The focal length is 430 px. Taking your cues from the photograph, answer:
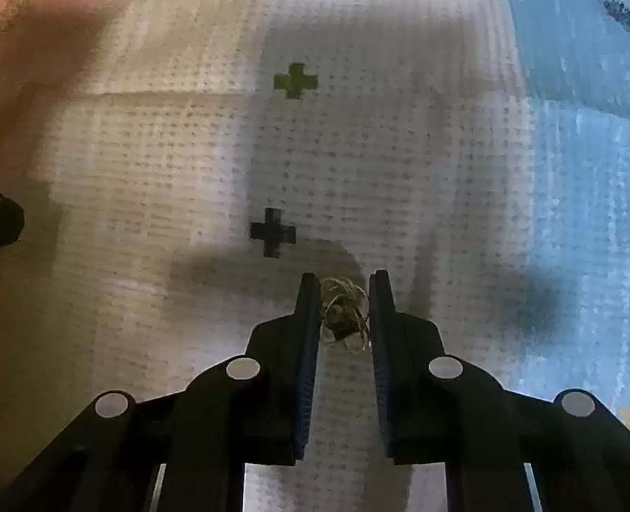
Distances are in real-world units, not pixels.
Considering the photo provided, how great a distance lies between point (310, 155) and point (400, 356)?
0.258ft

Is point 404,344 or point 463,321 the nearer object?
point 404,344

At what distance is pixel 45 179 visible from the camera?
15.5cm

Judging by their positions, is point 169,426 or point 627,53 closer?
point 169,426

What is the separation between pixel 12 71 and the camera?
0.169 metres

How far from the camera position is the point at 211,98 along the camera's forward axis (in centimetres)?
15.0

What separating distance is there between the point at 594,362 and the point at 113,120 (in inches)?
7.89

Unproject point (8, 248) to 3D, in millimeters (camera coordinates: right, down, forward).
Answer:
(-134, 3, 153)

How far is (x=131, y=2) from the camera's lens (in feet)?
0.546

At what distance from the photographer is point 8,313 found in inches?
5.82

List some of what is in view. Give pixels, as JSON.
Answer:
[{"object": "tangled gold wire ornament", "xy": [342, 312]}]

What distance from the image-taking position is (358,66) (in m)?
0.144

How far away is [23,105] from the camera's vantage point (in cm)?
16.4

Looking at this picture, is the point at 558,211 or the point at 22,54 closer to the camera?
the point at 558,211

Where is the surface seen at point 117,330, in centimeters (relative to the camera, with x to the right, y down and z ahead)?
(-7.1, 2.9, 14.2)

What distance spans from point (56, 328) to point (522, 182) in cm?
17.9

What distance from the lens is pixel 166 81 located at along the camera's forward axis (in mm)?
155

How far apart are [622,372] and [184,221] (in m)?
0.161
